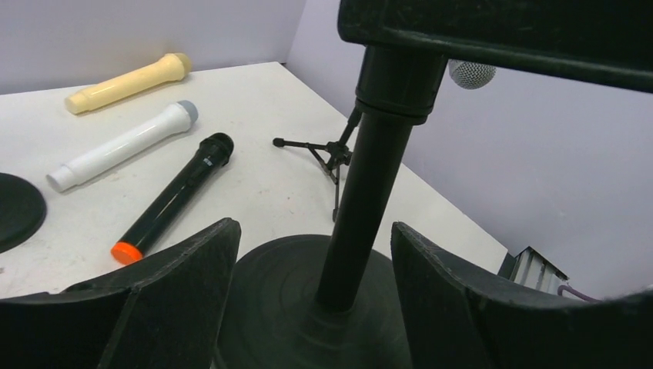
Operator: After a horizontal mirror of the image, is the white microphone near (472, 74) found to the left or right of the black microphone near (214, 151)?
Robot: left
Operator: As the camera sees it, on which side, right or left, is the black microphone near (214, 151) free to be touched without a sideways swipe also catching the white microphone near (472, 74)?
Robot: left
